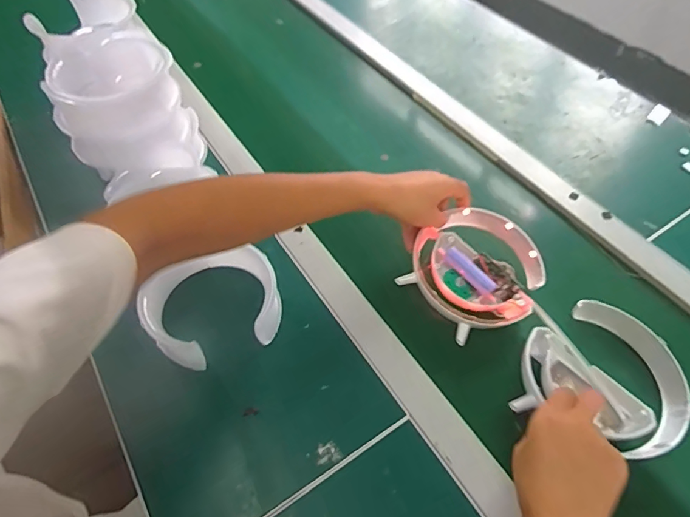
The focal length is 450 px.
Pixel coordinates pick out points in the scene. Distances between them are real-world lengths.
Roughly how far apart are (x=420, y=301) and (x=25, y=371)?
39.3cm

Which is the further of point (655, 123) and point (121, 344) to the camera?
point (655, 123)

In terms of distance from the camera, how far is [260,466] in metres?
0.429

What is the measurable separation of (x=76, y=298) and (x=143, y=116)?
12.69 inches

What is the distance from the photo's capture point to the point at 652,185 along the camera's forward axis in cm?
63.9

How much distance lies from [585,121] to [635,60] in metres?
1.656

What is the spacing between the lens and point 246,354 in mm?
496

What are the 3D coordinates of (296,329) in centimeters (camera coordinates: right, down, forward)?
(-5.5, 8.1, 51.1)

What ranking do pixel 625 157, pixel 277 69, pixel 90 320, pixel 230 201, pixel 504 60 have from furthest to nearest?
pixel 277 69, pixel 504 60, pixel 625 157, pixel 230 201, pixel 90 320

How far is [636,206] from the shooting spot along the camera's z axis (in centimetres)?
61.8

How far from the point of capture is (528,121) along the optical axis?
723 mm

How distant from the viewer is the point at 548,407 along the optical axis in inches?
14.93

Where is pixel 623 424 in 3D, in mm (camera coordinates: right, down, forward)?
(273, 163, 444)

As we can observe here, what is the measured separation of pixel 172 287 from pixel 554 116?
0.626 m

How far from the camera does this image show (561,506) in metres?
0.326

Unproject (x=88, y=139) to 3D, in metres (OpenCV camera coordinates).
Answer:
(-0.318, -0.148, 0.564)

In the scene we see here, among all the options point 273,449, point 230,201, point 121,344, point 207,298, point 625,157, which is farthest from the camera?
point 625,157

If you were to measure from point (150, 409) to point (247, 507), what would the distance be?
0.450ft

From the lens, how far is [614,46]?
2.074 meters

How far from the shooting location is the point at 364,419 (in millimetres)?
449

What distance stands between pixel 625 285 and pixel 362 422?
1.198 ft

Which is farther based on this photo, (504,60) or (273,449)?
(504,60)

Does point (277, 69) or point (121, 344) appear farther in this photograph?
point (277, 69)
